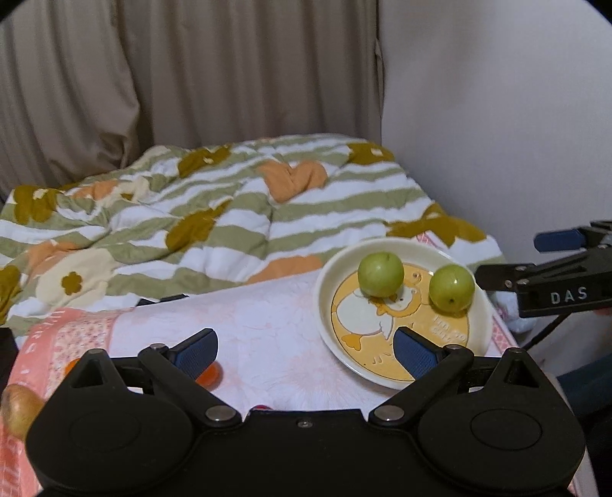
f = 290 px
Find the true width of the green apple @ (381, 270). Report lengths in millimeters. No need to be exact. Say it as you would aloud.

Fifty-one millimetres.

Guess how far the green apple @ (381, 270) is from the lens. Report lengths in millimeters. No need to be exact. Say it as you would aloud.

Two hundred ninety-nine millimetres.

